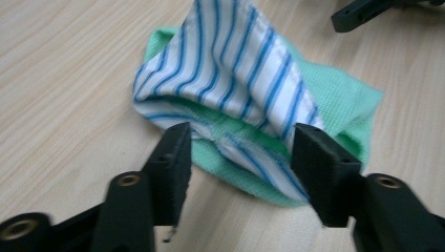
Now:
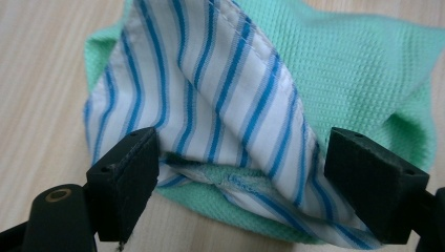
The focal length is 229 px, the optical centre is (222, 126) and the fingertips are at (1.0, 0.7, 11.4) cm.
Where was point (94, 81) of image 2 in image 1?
[150, 55]
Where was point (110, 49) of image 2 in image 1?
[169, 39]
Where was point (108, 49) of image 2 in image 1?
[166, 40]
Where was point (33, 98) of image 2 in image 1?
[96, 56]
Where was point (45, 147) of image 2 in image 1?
[93, 90]
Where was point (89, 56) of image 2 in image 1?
[152, 40]
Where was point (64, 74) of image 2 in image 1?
[126, 47]
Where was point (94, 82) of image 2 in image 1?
[152, 55]
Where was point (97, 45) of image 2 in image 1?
[159, 35]
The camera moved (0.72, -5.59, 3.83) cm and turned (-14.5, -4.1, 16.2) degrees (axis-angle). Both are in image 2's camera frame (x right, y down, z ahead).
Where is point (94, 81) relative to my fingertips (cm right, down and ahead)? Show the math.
Same point in image 1: (150, 55)
Lens distortion: small
With the camera's turn undone = (150, 55) rotated by (14.5, 4.1, -16.2) degrees = (134, 12)
Shift in y = 12 - 81 = -69 px
Pixels from centre = 12 - 126 = -114 px
Depth = (focal length * move down - pixels from centre * move ahead) / shift = (229 * (-5.59) - (-114) * 3.83) / (-69) = (-1280.11 - (-436.62)) / (-69) = -843.49 / (-69) = 12.2 cm
Right of the camera = (x - centre x) * depth / focal length = (94 - 222) * 12.2 / 229 = -6.8 cm
Down from the camera = (y - centre y) * depth / focal length = (81 - 126) * 12.2 / 229 = -2.4 cm
From the fingertips = (right, down, depth) - fingertips = (-6.8, -2.4, 12.2) - (1.0, 0.7, 11.4) = (-7.8, -3.1, 0.8) cm
If I closed now, would that point be between the fingertips? no
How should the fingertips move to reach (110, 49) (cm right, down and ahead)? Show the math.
Same point in image 1: (169, 39)
Lens distortion: small
With the camera's turn undone = (169, 39) rotated by (14.5, 4.1, -16.2) degrees = (147, -13)
Shift in y = -13 - 49 = -62 px
Pixels from centre = -13 - 126 = -139 px
Depth = (focal length * move down - pixels from centre * move ahead) / shift = (229 * (-5.59) - (-139) * 3.83) / (-62) = (-1280.11 - (-532.37)) / (-62) = -747.74 / (-62) = 12.1 cm
Right of the camera = (x - centre x) * depth / focal length = (110 - 222) * 12.1 / 229 = -5.9 cm
Down from the camera = (y - centre y) * depth / focal length = (49 - 126) * 12.1 / 229 = -4.1 cm
From the fingertips = (right, down, depth) - fingertips = (-5.9, -4.1, 12.1) - (1.0, 0.7, 11.4) = (-6.9, -4.8, 0.7) cm
If I closed now, would that point be between the fingertips? no
